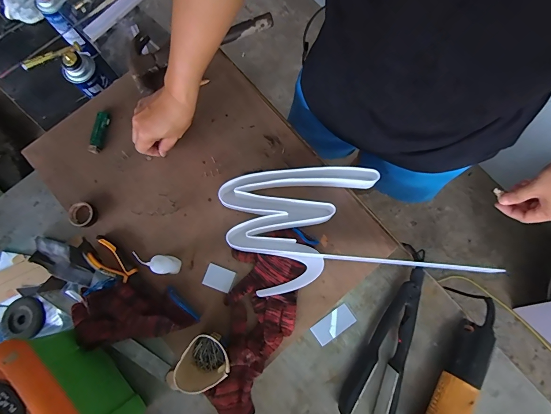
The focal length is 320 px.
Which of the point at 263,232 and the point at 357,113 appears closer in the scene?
the point at 357,113

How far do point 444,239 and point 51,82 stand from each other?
4.736 ft

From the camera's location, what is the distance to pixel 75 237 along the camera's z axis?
1.960 ft

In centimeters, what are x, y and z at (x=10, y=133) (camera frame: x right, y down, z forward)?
(-105.3, -29.1, 128.8)

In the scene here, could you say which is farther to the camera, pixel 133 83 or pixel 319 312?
pixel 133 83

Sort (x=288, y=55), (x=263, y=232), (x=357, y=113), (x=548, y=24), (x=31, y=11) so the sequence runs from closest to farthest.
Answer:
(x=548, y=24), (x=357, y=113), (x=263, y=232), (x=31, y=11), (x=288, y=55)

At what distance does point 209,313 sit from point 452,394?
0.42 metres

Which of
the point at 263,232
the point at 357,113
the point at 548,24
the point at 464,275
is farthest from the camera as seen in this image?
the point at 464,275

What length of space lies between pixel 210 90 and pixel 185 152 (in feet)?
0.44

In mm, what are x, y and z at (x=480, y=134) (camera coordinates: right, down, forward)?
(297, -105, 470)

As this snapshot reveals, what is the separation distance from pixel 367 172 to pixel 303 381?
15.13 inches

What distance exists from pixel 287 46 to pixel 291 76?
0.15 m

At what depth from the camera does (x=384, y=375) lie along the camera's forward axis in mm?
553

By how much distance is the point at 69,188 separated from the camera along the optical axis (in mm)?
603

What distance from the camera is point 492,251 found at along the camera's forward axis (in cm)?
132.7

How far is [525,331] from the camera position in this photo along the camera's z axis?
1306mm

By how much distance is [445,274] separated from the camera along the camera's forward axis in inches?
50.71

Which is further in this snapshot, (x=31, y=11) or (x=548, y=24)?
(x=31, y=11)

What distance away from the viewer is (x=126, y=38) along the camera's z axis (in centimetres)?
67.7

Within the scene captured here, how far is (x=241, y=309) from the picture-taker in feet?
1.80

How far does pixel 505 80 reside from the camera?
29.2 centimetres

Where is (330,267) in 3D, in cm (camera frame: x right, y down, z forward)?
(10.0, 10.8, 58.2)

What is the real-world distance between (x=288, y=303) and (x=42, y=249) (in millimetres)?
457
